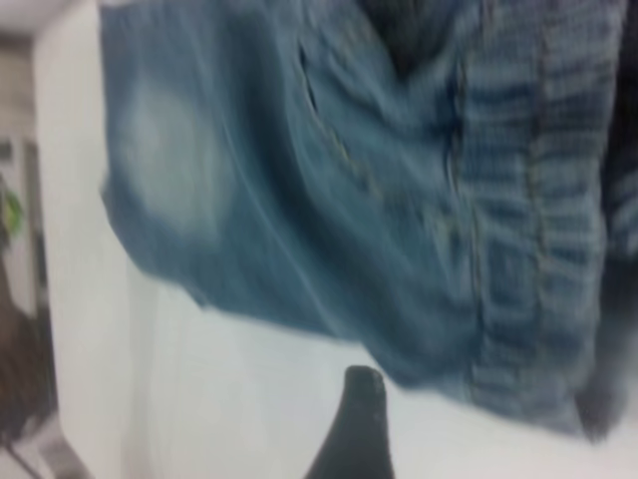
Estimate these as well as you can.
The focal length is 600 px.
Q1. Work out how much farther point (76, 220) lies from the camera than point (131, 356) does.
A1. by 13.0 centimetres

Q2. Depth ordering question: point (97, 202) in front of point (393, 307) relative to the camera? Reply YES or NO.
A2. NO

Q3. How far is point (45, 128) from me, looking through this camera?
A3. 88.1 centimetres or so.

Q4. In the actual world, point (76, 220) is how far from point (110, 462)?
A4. Roughly 30.1 centimetres.

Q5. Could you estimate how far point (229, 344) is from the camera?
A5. Approximately 45.9 centimetres.

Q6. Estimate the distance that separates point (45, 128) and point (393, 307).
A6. 76.3 centimetres

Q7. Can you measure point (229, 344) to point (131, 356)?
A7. Close to 22.9 centimetres.

